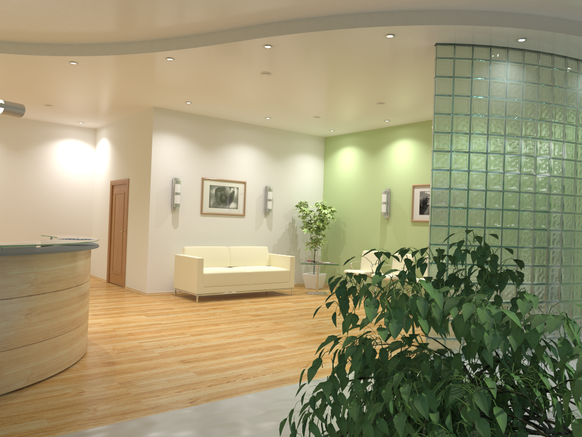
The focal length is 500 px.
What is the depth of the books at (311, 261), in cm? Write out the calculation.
Edge pixels: (300, 261), (319, 262)
Physical size ≈ 36.9 cm
Size in pixels = √((319 - 300)² + (262 - 261)²) = 19 px
Distance from the camera = focal length × physical size / size in pixels = 500 × 36.9 / 19 = 971.1 cm
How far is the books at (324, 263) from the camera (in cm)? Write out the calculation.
Edge pixels: (315, 263), (337, 263)
Physical size ≈ 42.9 cm
Size in pixels = 337 - 315 = 22 px
Distance from the camera = focal length × physical size / size in pixels = 500 × 42.9 / 22 = 975.0 cm
